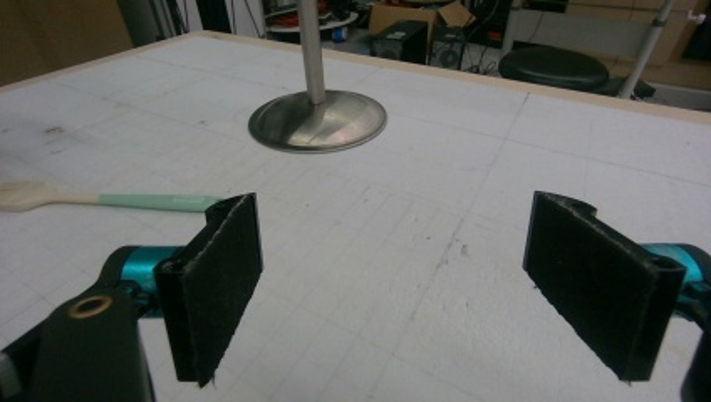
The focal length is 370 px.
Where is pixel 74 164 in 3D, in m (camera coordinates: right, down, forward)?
(-0.258, -0.033, 0.332)

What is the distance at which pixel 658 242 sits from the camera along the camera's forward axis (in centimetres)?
24.2

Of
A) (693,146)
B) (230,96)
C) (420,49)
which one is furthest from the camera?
(420,49)

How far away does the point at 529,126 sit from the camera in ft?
1.223

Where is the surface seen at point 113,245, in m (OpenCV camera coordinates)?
(-0.166, 0.031, 0.249)

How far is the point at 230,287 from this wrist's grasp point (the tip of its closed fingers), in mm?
50

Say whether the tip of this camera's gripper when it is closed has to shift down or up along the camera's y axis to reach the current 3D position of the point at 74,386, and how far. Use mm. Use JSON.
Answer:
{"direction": "down", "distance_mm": 16}

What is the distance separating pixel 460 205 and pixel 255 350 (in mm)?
174

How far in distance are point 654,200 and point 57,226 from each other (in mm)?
448

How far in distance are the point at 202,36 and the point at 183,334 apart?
74.0 centimetres

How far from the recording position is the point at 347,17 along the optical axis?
10.182ft

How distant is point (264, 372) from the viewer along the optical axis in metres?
0.178

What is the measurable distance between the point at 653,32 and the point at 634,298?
198.9 cm

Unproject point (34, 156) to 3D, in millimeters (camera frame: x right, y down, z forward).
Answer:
(-305, -42, 344)

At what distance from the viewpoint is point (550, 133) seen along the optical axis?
361mm

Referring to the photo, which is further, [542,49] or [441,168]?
[542,49]

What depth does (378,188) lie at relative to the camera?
0.965 ft

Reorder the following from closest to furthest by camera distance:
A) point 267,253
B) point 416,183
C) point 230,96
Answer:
point 267,253
point 416,183
point 230,96

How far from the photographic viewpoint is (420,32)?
185.4cm

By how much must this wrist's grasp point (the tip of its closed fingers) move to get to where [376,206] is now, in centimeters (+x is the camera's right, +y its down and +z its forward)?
(0.7, -0.2, 16.4)

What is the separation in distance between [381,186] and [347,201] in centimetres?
3.3

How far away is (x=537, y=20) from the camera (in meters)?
1.789

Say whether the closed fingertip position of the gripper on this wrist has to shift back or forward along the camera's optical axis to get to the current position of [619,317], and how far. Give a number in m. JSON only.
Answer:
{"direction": "back", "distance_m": 0.045}

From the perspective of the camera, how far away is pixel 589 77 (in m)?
1.034

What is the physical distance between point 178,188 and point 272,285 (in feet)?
0.456

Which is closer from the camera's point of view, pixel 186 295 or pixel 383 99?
pixel 186 295

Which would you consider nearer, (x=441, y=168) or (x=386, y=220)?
(x=386, y=220)
